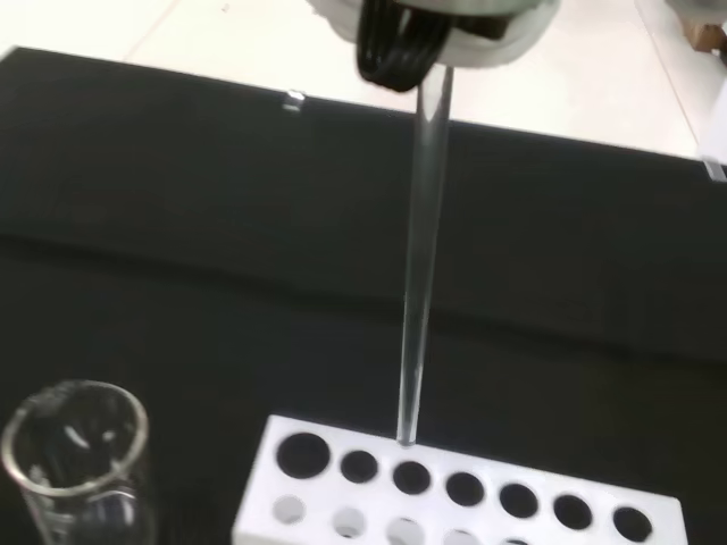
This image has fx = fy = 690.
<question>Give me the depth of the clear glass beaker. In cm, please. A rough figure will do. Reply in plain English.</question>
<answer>The depth is 39 cm.</answer>
